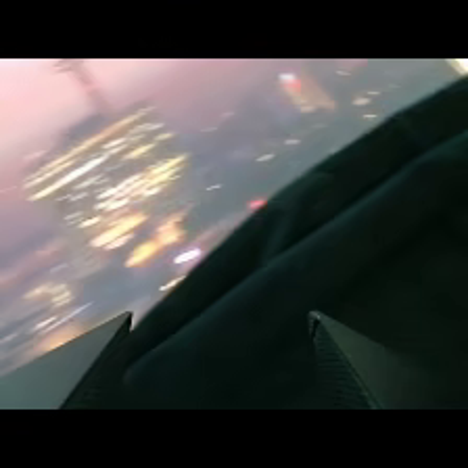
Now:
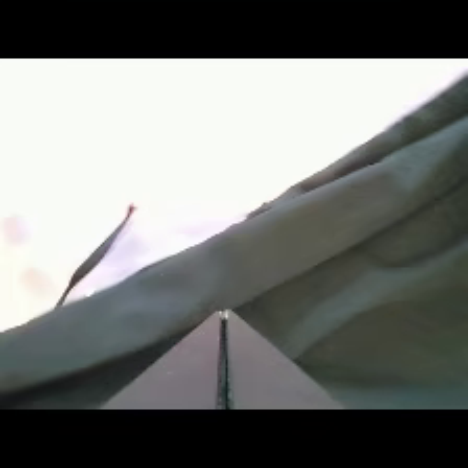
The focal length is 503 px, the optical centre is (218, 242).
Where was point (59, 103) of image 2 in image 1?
out of view
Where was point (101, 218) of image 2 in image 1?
out of view
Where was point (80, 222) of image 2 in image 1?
out of view
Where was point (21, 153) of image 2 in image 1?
out of view
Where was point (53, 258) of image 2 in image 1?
out of view
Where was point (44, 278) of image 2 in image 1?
out of view
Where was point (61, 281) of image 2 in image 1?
out of view
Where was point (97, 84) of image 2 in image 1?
out of view
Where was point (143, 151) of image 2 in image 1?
out of view
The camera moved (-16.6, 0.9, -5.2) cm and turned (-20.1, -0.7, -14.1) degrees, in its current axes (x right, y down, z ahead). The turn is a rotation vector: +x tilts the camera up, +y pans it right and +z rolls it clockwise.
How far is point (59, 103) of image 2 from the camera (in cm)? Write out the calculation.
In image 1: out of view, so can't triangulate
Depth: about 38.7 cm
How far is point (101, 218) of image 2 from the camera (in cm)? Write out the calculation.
In image 1: out of view, so can't triangulate
Depth: about 38.6 cm
